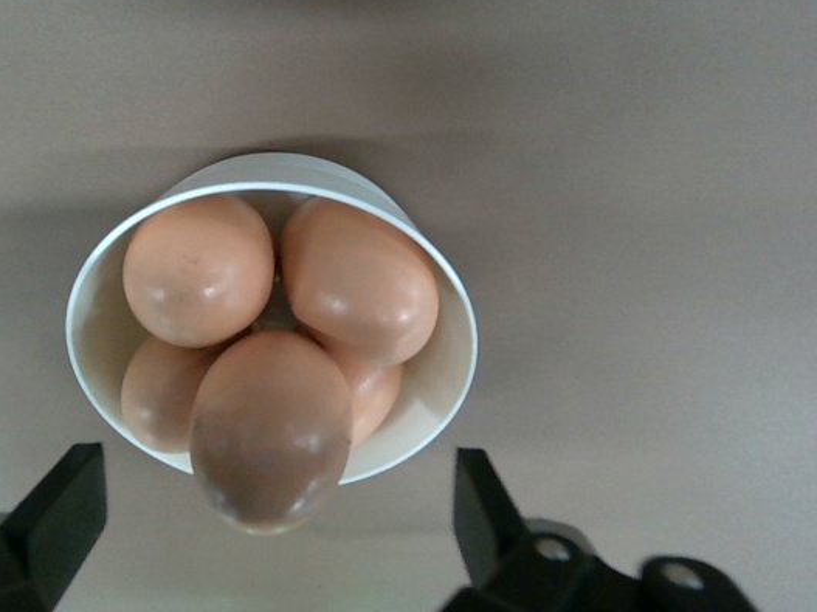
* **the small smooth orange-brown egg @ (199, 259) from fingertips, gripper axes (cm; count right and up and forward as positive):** -2.1, +5.6, -0.3
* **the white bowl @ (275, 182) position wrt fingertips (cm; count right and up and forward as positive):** -0.1, +7.6, -0.7
